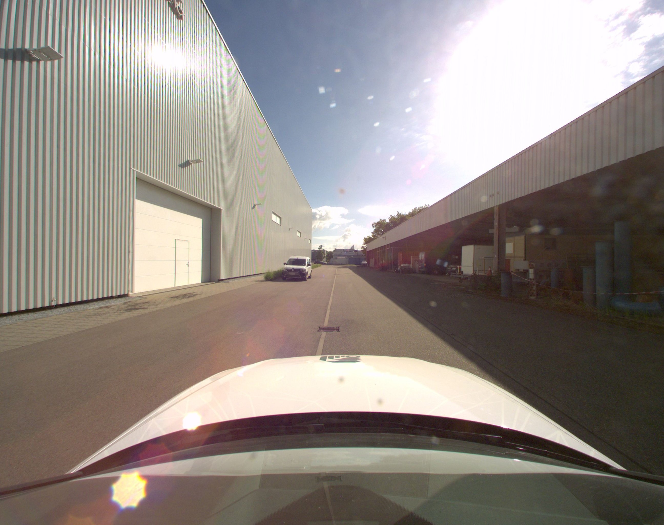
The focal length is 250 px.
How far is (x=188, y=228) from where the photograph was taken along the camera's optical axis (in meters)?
12.9

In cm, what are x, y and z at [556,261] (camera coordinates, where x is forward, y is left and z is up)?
(981, -868, -1)

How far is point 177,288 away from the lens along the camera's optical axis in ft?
38.0

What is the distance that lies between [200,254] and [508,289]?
49.2 feet

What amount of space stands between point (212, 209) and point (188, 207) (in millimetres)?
2241

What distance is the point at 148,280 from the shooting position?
401 inches

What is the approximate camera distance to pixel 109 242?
775 cm

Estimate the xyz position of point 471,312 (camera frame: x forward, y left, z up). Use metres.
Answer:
(6.86, -3.71, -1.41)

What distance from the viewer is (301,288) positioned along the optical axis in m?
13.6

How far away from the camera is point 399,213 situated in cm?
7476

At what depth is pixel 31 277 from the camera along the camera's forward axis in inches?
228

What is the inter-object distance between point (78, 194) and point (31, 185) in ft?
3.48

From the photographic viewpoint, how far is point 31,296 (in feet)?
19.0

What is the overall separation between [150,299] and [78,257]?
7.42 ft

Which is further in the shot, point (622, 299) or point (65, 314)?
point (622, 299)

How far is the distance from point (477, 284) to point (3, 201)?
14.7 metres

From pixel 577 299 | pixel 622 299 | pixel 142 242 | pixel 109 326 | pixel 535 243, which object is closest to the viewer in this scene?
pixel 109 326

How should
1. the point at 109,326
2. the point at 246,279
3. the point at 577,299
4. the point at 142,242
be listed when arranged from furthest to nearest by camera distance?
1. the point at 246,279
2. the point at 142,242
3. the point at 577,299
4. the point at 109,326

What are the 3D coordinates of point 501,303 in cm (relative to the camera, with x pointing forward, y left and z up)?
(822, -547, -139)

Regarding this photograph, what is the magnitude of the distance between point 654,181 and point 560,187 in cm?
322

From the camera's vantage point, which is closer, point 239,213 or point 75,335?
point 75,335

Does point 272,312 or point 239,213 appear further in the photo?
point 239,213

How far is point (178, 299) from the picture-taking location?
8800mm
